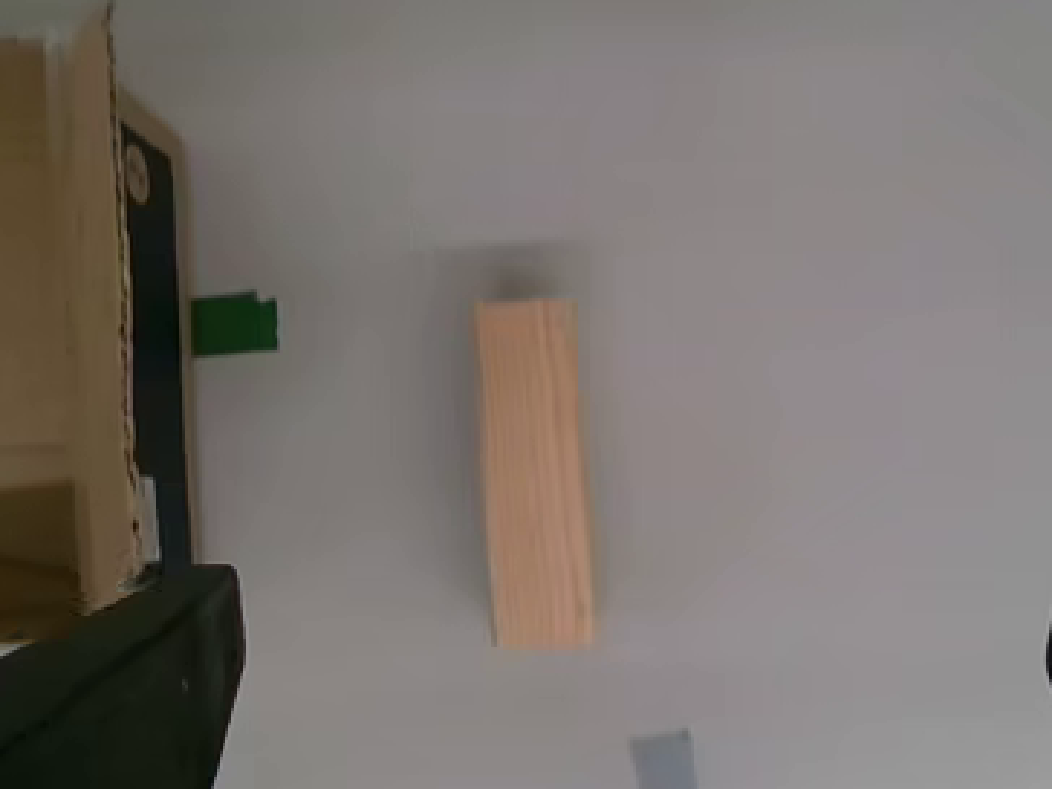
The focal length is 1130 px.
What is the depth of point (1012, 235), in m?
0.470
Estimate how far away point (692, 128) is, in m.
0.477
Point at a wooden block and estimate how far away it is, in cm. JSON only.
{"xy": [536, 486], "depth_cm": 40.2}
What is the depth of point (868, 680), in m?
0.453
